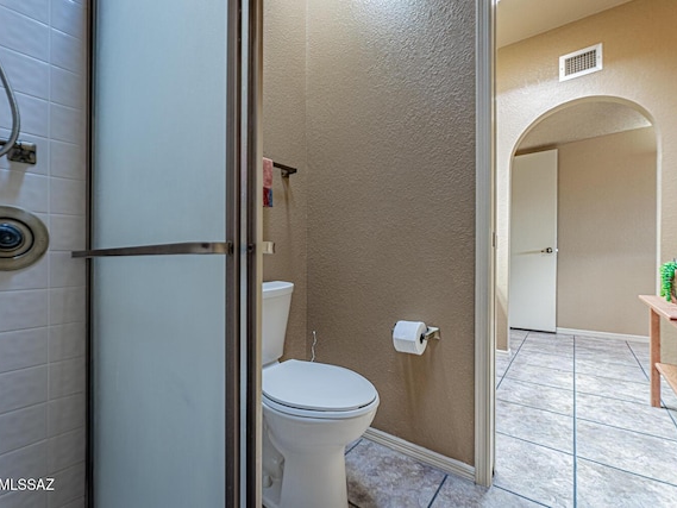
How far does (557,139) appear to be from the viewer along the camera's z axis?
12.5ft

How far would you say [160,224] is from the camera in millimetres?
760

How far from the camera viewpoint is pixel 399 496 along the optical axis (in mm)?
1230

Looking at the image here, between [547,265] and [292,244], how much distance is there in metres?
3.31

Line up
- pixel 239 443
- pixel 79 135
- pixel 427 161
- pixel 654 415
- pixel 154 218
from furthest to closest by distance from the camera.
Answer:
pixel 654 415, pixel 427 161, pixel 79 135, pixel 154 218, pixel 239 443

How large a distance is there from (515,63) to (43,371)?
3.59 m

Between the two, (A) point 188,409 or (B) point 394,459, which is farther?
(B) point 394,459

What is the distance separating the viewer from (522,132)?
2.76 meters

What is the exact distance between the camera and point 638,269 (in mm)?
3494

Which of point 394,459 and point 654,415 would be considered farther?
point 654,415

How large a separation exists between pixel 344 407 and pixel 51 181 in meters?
1.15

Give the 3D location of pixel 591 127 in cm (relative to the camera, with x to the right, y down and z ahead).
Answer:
(261, -130, 347)

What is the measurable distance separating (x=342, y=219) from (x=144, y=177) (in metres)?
1.01

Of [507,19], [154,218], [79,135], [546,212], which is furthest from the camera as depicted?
[546,212]

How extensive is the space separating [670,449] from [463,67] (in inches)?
75.9

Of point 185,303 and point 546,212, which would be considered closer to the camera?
point 185,303

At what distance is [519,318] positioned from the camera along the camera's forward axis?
3.95 m

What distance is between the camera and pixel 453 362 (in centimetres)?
136

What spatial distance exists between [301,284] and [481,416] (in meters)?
1.03

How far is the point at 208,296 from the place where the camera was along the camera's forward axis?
0.64 meters

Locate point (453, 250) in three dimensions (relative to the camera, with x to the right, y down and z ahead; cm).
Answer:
(47, -2, 136)

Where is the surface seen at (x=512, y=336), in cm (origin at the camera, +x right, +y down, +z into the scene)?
(192, 91, 371)

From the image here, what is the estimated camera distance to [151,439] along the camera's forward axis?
802 millimetres
